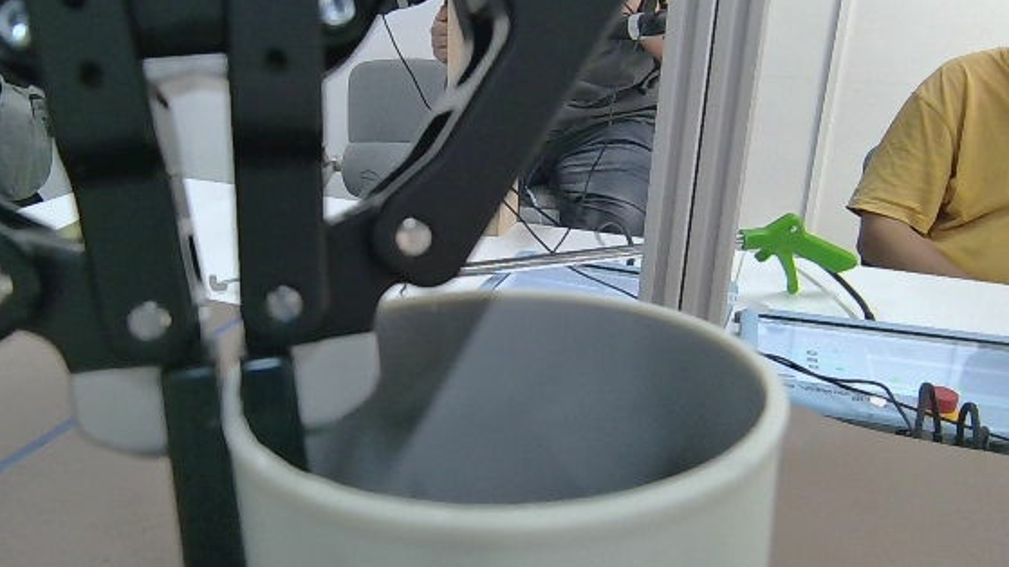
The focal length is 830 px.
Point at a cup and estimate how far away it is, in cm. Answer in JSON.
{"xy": [533, 524], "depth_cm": 9.0}
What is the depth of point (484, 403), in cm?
16.8
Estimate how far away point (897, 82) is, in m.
2.205
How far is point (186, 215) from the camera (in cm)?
11.6
